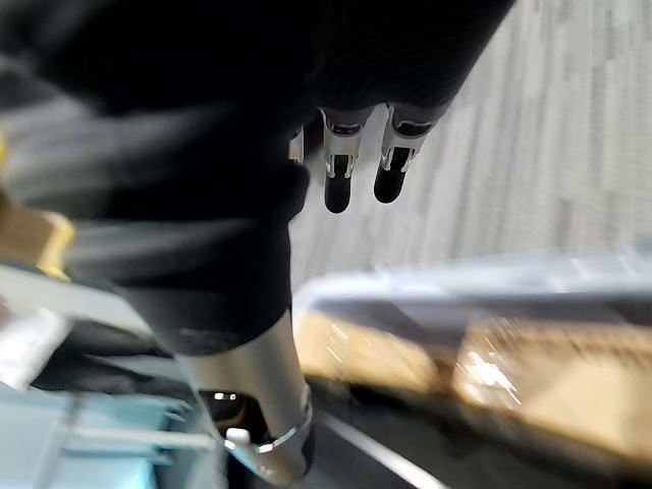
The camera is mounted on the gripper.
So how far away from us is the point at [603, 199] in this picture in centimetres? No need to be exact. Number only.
50
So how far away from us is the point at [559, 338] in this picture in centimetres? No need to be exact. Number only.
17
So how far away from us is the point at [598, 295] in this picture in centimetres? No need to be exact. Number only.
16
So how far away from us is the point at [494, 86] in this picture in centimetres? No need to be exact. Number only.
78
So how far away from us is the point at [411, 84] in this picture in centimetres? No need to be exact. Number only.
7
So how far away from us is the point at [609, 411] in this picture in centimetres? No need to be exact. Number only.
14
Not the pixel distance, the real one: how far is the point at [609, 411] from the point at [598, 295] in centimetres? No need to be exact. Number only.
5
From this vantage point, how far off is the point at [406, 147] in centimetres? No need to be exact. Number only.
13
